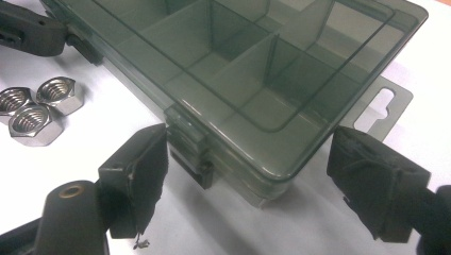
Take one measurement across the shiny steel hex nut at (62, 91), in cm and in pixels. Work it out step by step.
Real span ≈ 2.0 cm
Edges: (54, 109), (69, 79)
Span in pixels = √((69 - 54)² + (109 - 79)²) = 34 px
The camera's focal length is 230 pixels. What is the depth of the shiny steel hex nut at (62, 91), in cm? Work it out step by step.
Depth = focal length · real span / span in pixels = 230 · 2.0 / 34 = 13.5 cm
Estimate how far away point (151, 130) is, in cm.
8.5
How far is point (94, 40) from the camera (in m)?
0.125
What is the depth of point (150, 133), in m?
0.083
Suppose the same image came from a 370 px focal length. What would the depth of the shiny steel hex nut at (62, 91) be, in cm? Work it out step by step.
Depth = focal length · real span / span in pixels = 370 · 2.0 / 34 = 21.8 cm
